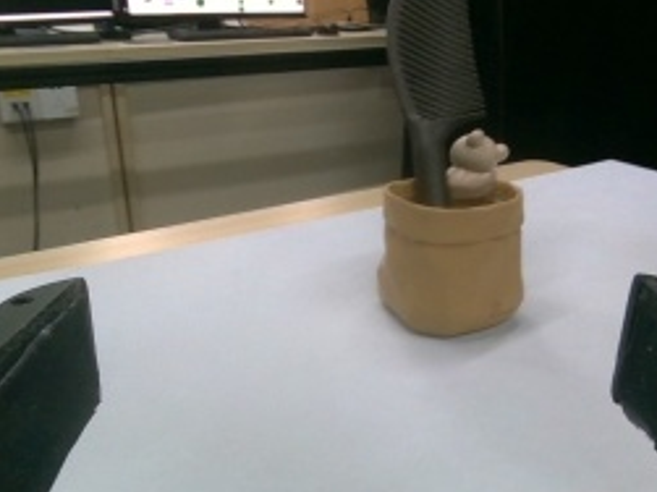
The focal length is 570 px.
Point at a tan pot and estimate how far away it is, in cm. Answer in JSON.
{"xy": [451, 260], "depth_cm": 30.0}
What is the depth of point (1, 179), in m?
1.304
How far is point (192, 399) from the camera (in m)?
0.274
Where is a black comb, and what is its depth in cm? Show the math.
Location: (438, 69)
Endpoints: (397, 88), (478, 77)
Apparent span = √((478 - 397)² + (88 - 77)²) = 82 px
True span ≈ 5.0 cm
Distance from the camera = focal length × true span / apparent span = 570 × 5.0 / 82 = 34.8 cm
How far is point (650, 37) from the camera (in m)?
1.092
